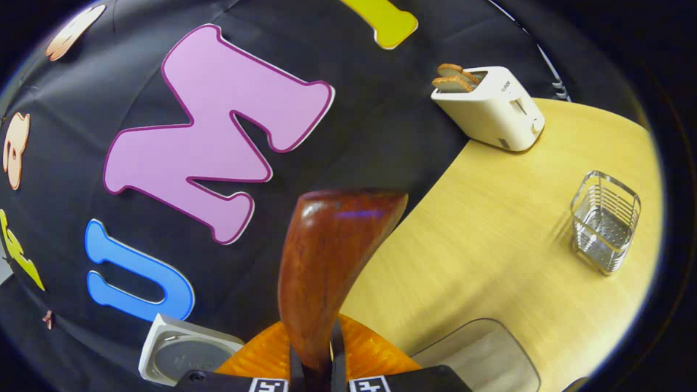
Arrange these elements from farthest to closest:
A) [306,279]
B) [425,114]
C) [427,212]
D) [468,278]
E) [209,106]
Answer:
[427,212] > [425,114] > [468,278] > [209,106] > [306,279]

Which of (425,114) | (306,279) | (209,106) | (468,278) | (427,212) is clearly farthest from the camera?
(427,212)

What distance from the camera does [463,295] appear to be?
34.8cm

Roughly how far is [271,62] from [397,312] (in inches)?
23.19

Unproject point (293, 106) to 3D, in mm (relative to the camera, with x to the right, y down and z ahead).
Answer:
(-86, -172, 362)

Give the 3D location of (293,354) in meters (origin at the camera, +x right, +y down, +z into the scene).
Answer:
(-0.022, 0.081, 0.081)

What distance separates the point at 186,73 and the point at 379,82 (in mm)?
351

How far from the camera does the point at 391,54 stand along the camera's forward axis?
0.403m

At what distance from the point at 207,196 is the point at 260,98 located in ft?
0.688

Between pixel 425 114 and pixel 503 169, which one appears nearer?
pixel 503 169

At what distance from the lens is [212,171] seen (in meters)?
0.338

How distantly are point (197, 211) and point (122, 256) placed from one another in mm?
222

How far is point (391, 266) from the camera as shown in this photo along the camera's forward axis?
55.3cm

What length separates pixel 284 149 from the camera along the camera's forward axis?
15.15 inches

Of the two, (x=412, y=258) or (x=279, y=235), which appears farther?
(x=412, y=258)

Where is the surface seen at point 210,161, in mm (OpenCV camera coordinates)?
(-221, -69, 331)

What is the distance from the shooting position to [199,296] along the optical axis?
0.413 m

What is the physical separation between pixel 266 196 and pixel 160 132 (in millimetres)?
232

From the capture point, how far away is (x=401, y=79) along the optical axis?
0.436 meters

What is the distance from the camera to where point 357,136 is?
442mm

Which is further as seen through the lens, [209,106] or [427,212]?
[427,212]

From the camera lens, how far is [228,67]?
286 millimetres

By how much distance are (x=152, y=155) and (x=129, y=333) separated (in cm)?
62.9
